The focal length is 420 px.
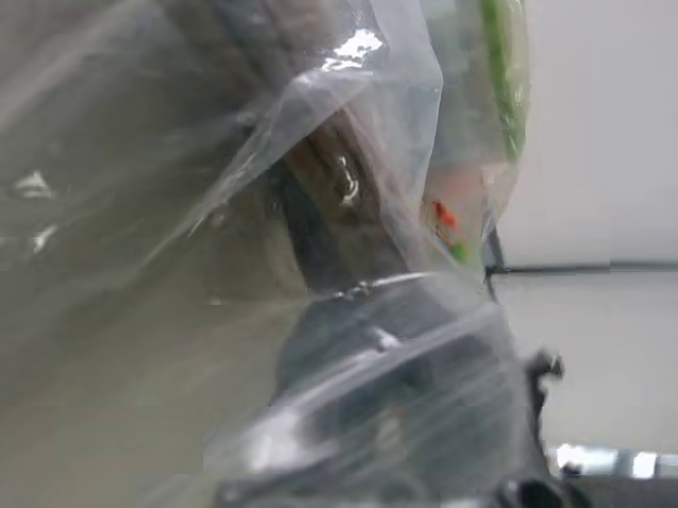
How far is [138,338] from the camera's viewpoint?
0.126 metres

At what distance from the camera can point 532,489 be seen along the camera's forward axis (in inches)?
3.01

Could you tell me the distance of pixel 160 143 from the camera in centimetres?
12.5

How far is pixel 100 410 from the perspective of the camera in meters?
0.117

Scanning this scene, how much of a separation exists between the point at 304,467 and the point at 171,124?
0.364 ft

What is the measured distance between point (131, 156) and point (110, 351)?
0.058 m

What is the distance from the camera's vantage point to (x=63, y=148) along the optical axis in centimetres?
11.0

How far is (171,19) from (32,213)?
0.066 meters

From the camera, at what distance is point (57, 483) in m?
0.110

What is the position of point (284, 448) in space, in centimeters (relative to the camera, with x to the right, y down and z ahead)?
(-1.7, 5.9, 12.6)

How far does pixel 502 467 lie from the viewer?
0.506 feet

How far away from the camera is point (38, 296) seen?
0.358ft

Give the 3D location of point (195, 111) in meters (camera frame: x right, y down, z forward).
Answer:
(-0.045, -0.045, 0.130)

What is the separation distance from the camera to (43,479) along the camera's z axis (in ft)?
0.354

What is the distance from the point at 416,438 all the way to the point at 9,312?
4.94 inches

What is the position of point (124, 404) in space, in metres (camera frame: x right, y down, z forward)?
(-0.063, 0.044, 0.121)

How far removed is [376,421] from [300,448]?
0.087 ft

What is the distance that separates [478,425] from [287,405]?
0.242 ft
